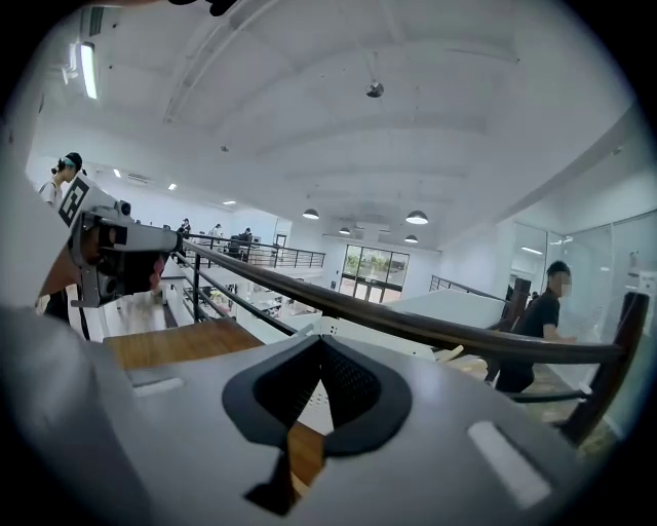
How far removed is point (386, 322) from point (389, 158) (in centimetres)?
394.8

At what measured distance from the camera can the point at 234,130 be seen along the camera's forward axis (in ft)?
8.88

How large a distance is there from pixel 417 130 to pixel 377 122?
75.8 centimetres

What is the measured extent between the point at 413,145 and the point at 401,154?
388mm

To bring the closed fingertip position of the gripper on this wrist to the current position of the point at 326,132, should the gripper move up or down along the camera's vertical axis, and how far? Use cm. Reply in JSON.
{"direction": "up", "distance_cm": 274.1}

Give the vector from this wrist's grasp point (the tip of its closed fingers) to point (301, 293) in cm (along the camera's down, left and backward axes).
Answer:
(8.1, 8.4, -49.1)

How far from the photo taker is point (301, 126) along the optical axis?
8.701ft

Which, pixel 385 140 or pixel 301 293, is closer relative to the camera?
pixel 301 293

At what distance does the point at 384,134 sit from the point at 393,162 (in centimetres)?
93.5

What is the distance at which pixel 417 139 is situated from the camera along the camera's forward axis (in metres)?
2.30

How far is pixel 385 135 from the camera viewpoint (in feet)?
8.07

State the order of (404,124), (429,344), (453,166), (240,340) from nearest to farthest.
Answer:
(429,344)
(240,340)
(404,124)
(453,166)

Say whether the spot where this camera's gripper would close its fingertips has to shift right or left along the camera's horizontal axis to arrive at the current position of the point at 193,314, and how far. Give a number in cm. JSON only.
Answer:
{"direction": "left", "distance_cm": 135.0}

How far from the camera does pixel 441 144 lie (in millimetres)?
2162

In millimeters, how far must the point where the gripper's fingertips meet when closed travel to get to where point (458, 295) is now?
2113

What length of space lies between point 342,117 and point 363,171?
178.0cm

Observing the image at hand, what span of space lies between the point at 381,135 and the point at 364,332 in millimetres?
3529

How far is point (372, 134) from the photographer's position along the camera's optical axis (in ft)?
8.31

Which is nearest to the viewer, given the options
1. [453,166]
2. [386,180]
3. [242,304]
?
[242,304]

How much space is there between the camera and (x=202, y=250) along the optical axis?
111.1 centimetres

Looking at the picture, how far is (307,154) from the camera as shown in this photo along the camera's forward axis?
11.869ft

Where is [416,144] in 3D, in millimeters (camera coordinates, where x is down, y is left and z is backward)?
(-2318, -1852, -2430)

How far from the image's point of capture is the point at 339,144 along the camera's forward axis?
10.029 ft

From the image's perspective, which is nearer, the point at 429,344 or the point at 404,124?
the point at 429,344

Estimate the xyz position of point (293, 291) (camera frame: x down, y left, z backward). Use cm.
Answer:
(13.0, 12.8, -61.7)

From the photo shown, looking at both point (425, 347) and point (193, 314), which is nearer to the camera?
point (425, 347)

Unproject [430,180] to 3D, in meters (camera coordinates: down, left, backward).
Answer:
(-2.074, -2.788, -3.344)
